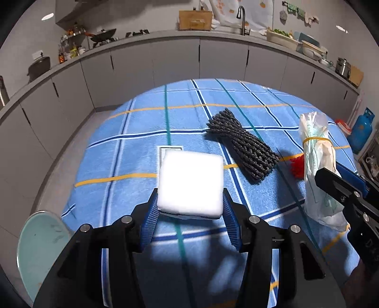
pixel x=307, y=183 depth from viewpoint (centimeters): 10.6
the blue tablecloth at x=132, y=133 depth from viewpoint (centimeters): 22.7
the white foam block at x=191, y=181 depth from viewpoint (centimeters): 11.4
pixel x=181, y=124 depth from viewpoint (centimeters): 24.8
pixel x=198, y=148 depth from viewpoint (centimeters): 21.4
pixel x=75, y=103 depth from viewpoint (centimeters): 109.3
